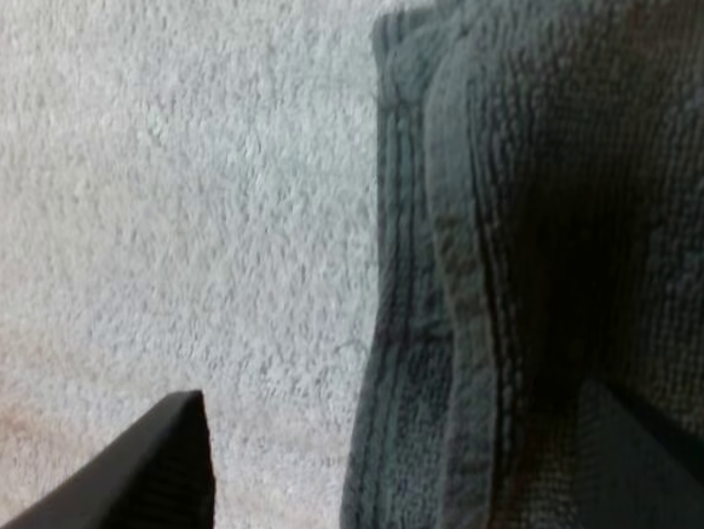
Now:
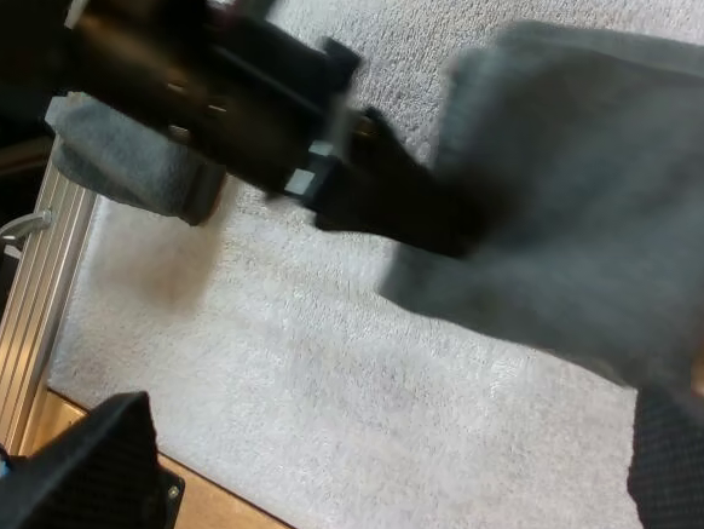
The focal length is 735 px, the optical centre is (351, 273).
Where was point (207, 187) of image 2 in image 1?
out of view
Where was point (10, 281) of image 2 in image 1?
out of view
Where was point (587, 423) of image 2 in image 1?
out of view
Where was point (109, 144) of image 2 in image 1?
out of view
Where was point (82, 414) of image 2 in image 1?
out of view
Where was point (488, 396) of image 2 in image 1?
out of view
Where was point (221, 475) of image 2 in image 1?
out of view
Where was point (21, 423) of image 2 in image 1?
out of view
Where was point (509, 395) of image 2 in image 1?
out of view
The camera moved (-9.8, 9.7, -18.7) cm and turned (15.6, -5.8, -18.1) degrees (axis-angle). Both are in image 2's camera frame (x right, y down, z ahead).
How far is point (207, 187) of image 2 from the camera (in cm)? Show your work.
Match in image 1: out of view, so can't triangulate
Estimated depth ≈ 53.1 cm
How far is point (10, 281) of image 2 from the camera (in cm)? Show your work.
Match in image 1: out of view, so can't triangulate
Estimated depth ≈ 118.3 cm
